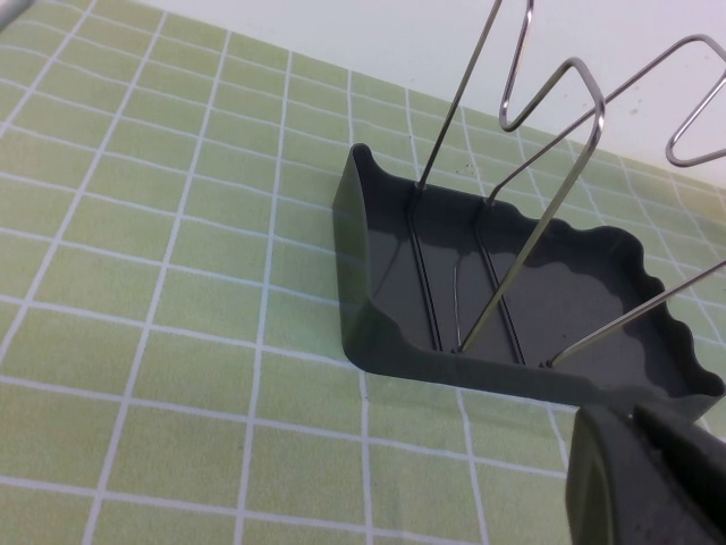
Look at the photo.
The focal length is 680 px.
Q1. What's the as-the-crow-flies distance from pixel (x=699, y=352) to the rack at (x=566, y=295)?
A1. 3.4 in.

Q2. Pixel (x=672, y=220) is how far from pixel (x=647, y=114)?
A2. 3.8 in.

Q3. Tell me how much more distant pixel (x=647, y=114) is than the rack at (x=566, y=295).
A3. 6.1 in.

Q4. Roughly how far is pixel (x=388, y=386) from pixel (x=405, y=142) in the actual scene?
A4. 9.0 in.

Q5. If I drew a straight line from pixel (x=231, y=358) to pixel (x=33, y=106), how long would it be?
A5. 7.6 in.

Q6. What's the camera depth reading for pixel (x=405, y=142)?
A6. 19.0 in.

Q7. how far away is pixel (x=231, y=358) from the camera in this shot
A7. 11.3 in.

